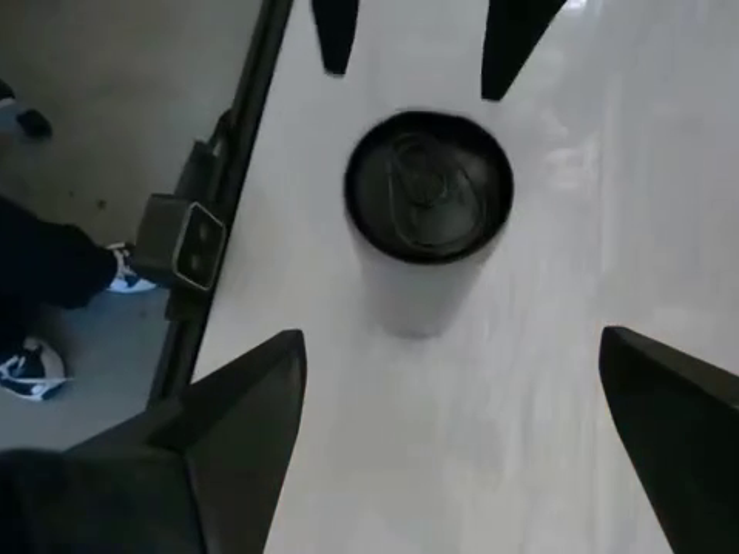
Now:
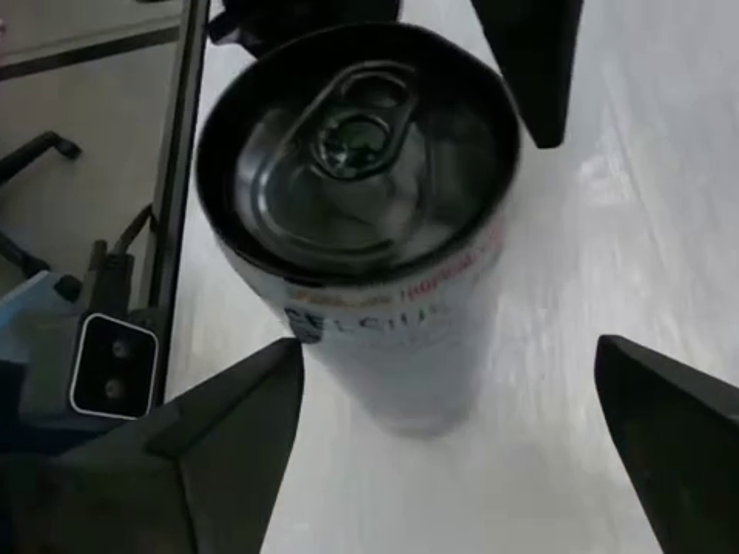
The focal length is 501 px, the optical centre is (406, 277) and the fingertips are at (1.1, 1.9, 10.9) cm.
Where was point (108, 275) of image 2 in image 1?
[201, 170]
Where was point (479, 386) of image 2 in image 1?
[455, 316]
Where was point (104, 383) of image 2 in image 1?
[191, 256]
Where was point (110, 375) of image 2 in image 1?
[194, 251]
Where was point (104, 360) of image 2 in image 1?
[194, 238]
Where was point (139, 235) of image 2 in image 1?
[219, 139]
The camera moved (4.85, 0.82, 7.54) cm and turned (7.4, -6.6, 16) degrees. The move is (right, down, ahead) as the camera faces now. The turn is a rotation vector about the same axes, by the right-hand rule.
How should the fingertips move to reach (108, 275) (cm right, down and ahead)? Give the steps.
Same point in image 1: (201, 170)
Lens distortion: small
Without the rotation = (201, 170) rotated by (-7.4, 6.6, -16) degrees = (256, 288)
Disparity in x = 256 - 108 = 148 px
Pixels from centre = 256 - 406 = -150 px
Depth = (focal length * move right - pixels from centre * move ahead) / disparity = (501 * 4.85 - (-150) * 7.54) / 148 = (2429.85 - (-1131)) / 148 = 3560.85 / 148 = 24.1 cm
Right of the camera ~ -14.5 cm
Down from the camera ~ -0.1 cm
Offset = (right, down, depth) - fingertips = (-14.5, -0.1, 24.1) - (1.1, 1.9, 10.9) = (-15.6, -2.0, 13.2) cm
Would closing now pinch that exact spot? no
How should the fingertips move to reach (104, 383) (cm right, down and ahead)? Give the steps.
Same point in image 1: (191, 256)
Lens distortion: small
Without the rotation = (191, 256) rotated by (-7.4, 6.6, -16) degrees = (265, 370)
Disparity in x = 265 - 104 = 161 px
Pixels from centre = 265 - 406 = -141 px
Depth = (focal length * move right - pixels from centre * move ahead) / disparity = (501 * 4.85 - (-141) * 7.54) / 161 = (2429.85 - (-1063.14)) / 161 = 3492.99 / 161 = 21.7 cm
Right of the camera ~ -13.3 cm
Down from the camera ~ 4.6 cm
Offset = (right, down, depth) - fingertips = (-13.3, 4.6, 21.7) - (1.1, 1.9, 10.9) = (-14.4, 2.7, 10.8) cm
Would closing now pinch that exact spot? no
